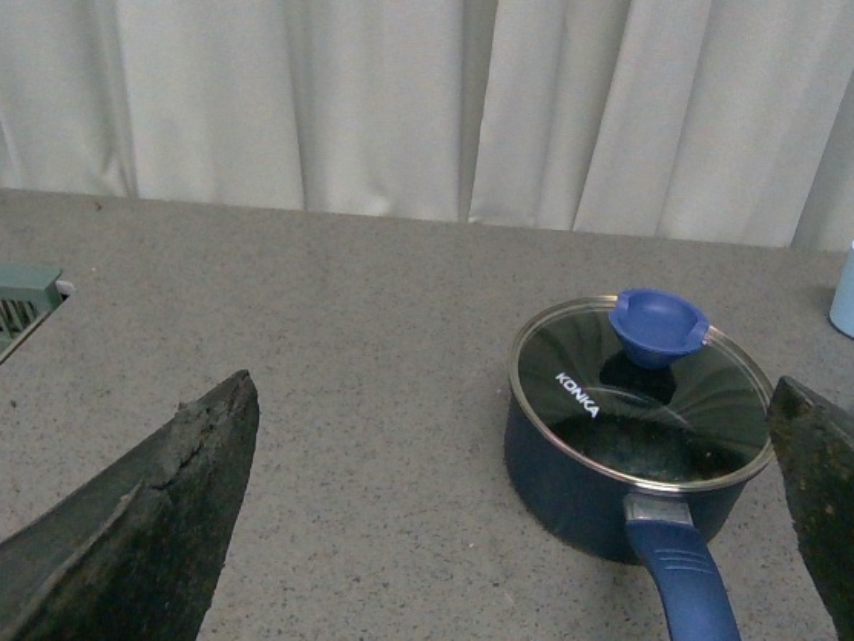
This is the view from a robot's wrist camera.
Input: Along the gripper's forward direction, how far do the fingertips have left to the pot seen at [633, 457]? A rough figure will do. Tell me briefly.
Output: 16 centimetres from the fingertips.
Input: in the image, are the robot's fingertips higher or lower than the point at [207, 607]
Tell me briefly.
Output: The robot's fingertips are higher in the image.
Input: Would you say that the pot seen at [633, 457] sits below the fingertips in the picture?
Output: Yes.
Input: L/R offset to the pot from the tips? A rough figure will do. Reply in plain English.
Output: 9 centimetres to the right to line up with the pot.
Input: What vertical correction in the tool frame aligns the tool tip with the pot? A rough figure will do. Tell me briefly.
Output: Jog 18 centimetres down.
